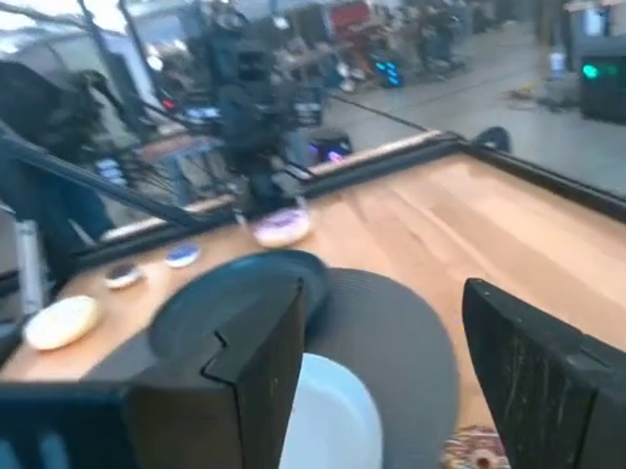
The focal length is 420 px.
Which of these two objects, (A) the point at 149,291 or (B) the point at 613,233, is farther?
(A) the point at 149,291

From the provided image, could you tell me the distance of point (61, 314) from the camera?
0.550m

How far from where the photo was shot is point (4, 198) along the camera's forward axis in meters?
0.698

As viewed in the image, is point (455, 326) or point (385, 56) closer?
point (455, 326)

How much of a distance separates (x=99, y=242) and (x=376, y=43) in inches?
157.49

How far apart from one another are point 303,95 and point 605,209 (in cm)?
40.6

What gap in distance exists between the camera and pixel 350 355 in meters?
0.361

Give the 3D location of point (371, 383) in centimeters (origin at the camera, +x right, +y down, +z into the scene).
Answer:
(4.5, 11.5, 32.4)

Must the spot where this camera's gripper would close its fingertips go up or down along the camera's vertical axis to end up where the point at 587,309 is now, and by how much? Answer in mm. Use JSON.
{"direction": "down", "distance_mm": 42}

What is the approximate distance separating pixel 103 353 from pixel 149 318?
0.208 ft

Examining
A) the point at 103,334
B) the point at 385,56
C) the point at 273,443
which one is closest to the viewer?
the point at 273,443

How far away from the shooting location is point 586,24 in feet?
12.207

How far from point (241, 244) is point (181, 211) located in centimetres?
16.6

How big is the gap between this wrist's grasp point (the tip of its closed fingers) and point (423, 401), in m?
0.217

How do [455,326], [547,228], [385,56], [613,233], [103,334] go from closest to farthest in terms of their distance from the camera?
[455,326]
[613,233]
[547,228]
[103,334]
[385,56]

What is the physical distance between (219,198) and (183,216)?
114 mm

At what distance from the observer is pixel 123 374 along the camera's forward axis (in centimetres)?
43.9

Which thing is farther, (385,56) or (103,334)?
(385,56)

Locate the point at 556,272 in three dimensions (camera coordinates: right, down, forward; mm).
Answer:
(225, 36, 375)

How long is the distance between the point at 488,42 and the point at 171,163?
3.703m

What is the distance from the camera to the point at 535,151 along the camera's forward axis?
3170 millimetres

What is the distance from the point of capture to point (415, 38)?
13.814 ft

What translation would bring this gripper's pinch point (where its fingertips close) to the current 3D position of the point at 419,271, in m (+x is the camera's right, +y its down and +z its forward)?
(0.094, 0.021, 0.341)

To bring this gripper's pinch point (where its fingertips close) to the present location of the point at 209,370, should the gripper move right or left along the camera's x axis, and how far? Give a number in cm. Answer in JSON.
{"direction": "left", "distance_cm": 3.5}

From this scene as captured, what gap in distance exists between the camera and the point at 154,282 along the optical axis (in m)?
0.631

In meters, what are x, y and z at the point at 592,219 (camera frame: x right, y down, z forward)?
(0.306, -0.016, 0.439)

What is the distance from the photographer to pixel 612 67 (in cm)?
318.0
